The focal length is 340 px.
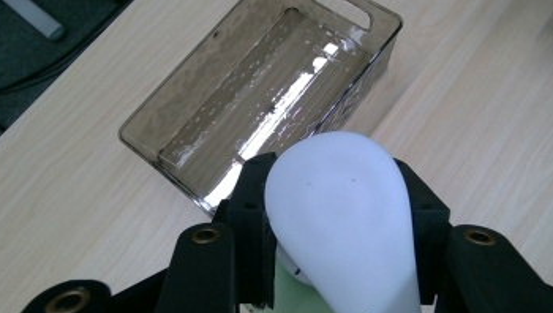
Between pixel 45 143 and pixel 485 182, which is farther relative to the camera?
pixel 45 143

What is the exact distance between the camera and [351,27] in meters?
0.393

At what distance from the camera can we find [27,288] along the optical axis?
14.99 inches

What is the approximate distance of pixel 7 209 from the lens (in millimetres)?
413

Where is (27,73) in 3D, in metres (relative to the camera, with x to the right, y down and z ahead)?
(-0.869, -0.290, 1.239)

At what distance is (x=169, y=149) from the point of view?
0.406 metres

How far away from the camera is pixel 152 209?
0.388 metres

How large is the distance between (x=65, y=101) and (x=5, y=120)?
38.93 inches

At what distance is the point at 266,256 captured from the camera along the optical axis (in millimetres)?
83

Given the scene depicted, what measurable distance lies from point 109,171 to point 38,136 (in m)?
0.112

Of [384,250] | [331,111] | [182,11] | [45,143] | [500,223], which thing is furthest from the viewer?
[182,11]

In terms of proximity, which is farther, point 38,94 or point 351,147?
point 38,94

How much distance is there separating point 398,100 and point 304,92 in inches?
4.30

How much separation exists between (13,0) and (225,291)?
1646 millimetres

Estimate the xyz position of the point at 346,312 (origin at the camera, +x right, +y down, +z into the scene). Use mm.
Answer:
(15, 33, 71)

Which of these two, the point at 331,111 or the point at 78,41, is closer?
the point at 331,111

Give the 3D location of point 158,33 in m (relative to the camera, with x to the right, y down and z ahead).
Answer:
(-0.154, -0.161, 0.460)

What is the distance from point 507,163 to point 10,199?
22.22 inches

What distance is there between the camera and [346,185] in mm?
83

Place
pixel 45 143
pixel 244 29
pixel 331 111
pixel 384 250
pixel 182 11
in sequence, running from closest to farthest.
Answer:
pixel 384 250
pixel 331 111
pixel 244 29
pixel 45 143
pixel 182 11

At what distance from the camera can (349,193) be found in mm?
82

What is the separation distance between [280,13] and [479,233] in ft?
1.364

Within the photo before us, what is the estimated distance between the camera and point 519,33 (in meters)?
0.392
